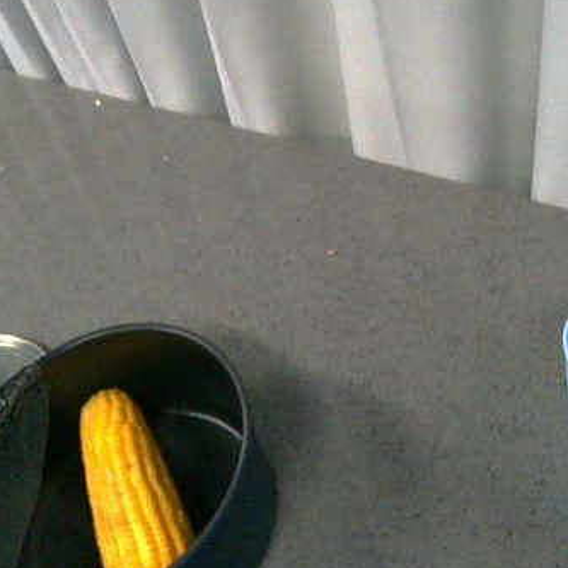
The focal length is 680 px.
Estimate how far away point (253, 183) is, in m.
0.680
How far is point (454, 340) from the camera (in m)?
0.474
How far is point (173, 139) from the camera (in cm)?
78.2
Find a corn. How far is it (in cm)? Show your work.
Location: (139, 515)
Edge pixels: (89, 498), (172, 480)
Size in the image = √((172 − 89)² + (498 − 480)²) = 85 px
Real size ≈ 4.6 cm
Distance from the camera = focal length × real size ÷ size in the image = 680 × 4.6 ÷ 85 = 36.8 cm
